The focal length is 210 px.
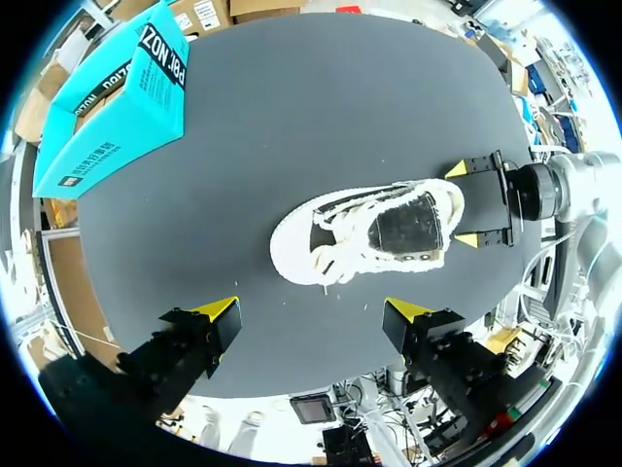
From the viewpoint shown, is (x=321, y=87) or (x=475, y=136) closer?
(x=321, y=87)

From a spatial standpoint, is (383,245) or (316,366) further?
(316,366)

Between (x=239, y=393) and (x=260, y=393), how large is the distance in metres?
0.043

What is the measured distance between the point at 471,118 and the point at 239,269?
19.60 inches

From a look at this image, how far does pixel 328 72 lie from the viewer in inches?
9.78

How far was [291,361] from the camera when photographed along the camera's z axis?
273 millimetres

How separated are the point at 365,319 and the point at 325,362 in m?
0.099

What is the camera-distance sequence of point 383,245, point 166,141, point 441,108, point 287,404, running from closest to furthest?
1. point 383,245
2. point 166,141
3. point 441,108
4. point 287,404

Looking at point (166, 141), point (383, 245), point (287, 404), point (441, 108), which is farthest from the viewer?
point (287, 404)

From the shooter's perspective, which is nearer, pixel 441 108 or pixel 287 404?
pixel 441 108

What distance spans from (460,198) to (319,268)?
0.214 m

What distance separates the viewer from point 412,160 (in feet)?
0.875

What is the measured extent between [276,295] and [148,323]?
0.849 feet

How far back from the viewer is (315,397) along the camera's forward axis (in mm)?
747

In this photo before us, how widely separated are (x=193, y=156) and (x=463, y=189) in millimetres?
426

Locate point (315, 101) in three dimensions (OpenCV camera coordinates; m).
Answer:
(0.003, -0.179, 0.250)

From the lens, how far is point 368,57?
9.87 inches

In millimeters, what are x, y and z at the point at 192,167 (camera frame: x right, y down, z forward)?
(-167, -85, 242)

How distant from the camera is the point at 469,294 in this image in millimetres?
295

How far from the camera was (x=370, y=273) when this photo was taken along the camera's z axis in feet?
0.893

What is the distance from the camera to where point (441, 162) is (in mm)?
271

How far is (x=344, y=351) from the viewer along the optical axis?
0.916ft

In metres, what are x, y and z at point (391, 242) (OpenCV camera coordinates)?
(0.074, 0.013, 0.184)
